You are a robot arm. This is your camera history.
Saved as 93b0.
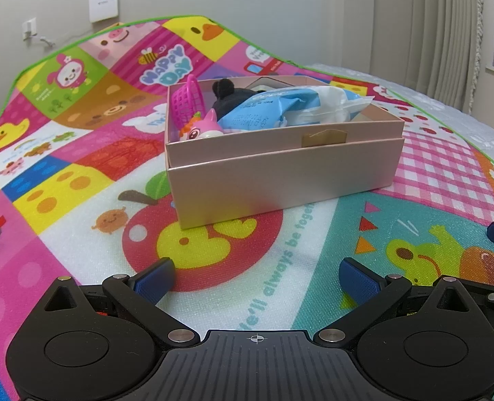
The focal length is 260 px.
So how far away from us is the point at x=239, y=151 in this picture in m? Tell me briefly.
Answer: Looks like 0.162 meters.
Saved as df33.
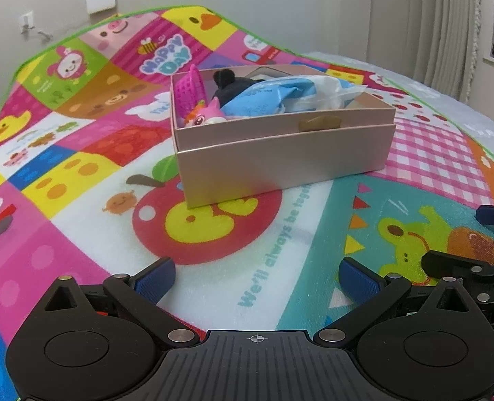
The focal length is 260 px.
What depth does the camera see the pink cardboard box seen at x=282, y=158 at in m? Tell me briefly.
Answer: Its depth is about 0.195 meters.
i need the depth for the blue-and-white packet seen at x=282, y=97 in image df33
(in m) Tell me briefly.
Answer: About 0.183 meters.
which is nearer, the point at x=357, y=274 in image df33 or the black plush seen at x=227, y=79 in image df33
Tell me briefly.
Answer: The point at x=357, y=274 in image df33 is closer to the camera.
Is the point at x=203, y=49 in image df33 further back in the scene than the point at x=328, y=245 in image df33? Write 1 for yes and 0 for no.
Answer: 1
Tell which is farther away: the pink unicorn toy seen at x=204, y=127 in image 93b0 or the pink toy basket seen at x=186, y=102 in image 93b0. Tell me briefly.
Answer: The pink toy basket is more distant.
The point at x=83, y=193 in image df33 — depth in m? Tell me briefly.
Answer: Maybe 0.210 meters.
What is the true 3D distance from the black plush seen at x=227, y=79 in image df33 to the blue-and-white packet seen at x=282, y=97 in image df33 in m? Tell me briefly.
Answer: That's roughly 0.092 meters.
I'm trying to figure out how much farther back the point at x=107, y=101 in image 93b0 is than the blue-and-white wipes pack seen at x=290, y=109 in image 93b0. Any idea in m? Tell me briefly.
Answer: About 0.322 meters further away.
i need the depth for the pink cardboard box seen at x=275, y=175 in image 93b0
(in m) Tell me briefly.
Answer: 0.178 meters from the camera.
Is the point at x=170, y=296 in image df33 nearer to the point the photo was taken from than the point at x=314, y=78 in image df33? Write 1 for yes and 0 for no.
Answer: 1
